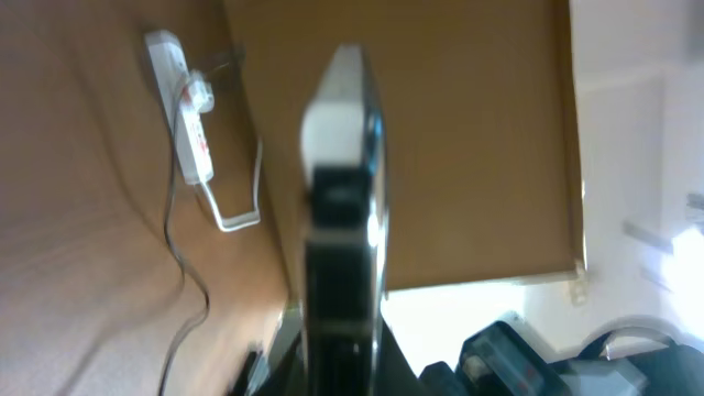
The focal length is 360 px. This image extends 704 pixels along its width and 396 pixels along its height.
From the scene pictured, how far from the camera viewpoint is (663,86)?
1.945 metres

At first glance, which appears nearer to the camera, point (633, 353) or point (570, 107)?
point (633, 353)

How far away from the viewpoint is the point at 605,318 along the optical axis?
2361 mm

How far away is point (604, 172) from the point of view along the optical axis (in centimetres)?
212.0

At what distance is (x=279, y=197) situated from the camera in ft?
3.138

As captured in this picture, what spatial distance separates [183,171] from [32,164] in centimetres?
23.6

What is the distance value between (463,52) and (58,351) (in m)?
0.890

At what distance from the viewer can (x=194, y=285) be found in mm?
515

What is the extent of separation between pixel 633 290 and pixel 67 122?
2.951 meters

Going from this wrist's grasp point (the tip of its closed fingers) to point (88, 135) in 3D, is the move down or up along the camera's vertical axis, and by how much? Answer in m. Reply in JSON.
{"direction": "up", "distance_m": 0.099}

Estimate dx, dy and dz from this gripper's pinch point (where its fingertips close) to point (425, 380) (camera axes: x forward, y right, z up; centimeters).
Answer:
(10.4, 4.2, -6.8)

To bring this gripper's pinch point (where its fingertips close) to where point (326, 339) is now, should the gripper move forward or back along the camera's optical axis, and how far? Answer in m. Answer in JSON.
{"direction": "back", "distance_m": 0.039}

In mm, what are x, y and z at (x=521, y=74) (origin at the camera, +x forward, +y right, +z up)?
(843, 402, 297)

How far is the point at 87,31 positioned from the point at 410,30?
67.1 cm

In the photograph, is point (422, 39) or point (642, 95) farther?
point (642, 95)

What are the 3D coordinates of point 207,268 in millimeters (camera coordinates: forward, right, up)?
(560, -228, -110)

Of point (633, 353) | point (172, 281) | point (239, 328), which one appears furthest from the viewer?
point (239, 328)

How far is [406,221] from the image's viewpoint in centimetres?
93.1

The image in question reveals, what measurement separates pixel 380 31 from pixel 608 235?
216.0 centimetres

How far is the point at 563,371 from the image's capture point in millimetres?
149

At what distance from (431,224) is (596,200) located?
5.896 ft

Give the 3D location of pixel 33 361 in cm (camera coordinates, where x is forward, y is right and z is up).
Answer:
(27.1, -24.5, -12.4)

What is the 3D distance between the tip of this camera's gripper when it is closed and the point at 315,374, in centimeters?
3.6

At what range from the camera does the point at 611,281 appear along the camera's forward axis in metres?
2.305

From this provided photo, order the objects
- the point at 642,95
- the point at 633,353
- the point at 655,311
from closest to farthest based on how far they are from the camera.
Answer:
the point at 633,353
the point at 642,95
the point at 655,311

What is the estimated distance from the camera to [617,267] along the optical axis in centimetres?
227.6
